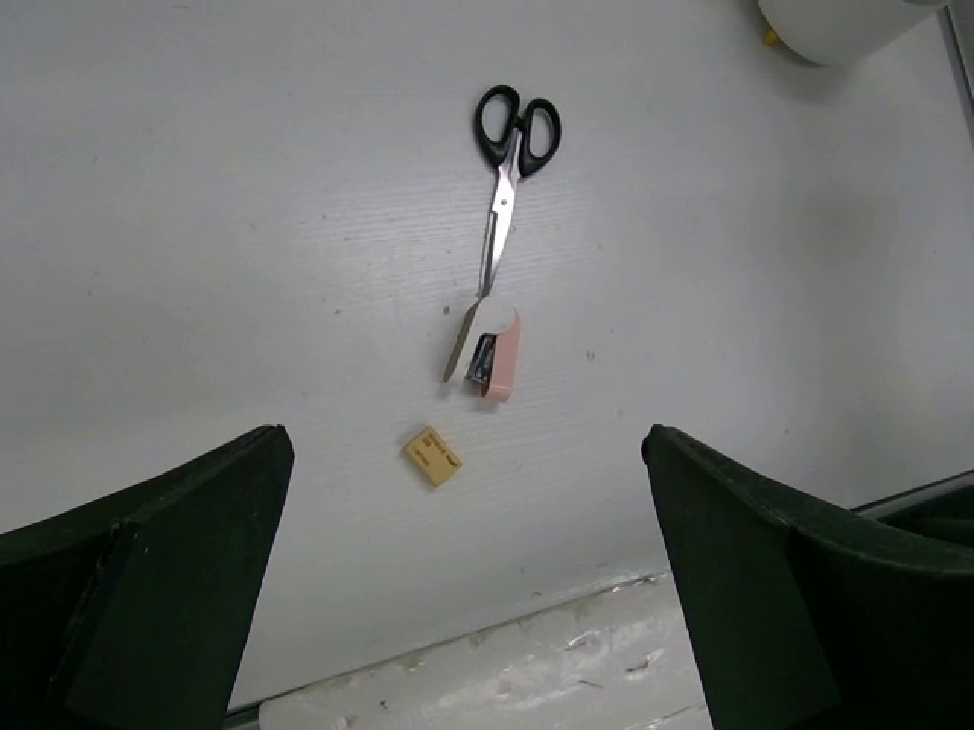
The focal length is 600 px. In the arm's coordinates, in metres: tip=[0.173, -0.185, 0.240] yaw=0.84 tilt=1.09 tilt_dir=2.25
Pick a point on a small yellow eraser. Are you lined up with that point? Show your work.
Small yellow eraser: pixel (428, 449)
Where the gripper would land if it went straight down: (370, 463)
Offset right in the image ~ 0.034 m
Offset up in the image ~ 0.008 m
Image right, in the arm's axes = (cos(yaw), sin(yaw)) = (cos(0.84), sin(0.84)) = (0.667, 0.745)
Image up, in the arm's axes = (-sin(yaw), cos(yaw)) = (-0.745, 0.667)
Move = offset right * image right + offset up * image up = 0.034 * (0.667, 0.745) + 0.008 * (-0.745, 0.667) = (0.017, 0.031) m
Goal = tip + move = (0.173, -0.185) + (0.017, 0.031) = (0.190, -0.154) m
Distance to move = sqrt(0.017**2 + 0.031**2) = 0.035 m
Lined up (within 0.02 m)? 0.035 >= 0.02, so no
